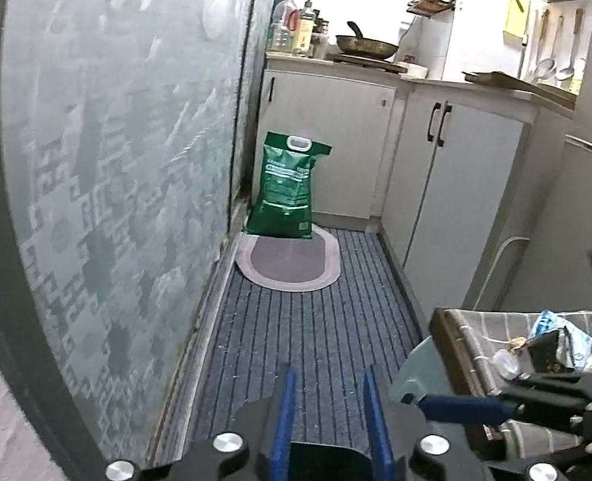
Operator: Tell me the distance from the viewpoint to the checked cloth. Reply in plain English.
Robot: The camera is 33.9 centimeters from the checked cloth.
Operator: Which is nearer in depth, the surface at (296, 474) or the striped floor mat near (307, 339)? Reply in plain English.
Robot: The surface at (296, 474) is closest.
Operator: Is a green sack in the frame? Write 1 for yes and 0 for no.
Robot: 1
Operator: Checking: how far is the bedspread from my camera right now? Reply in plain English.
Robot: I can't see the bedspread here.
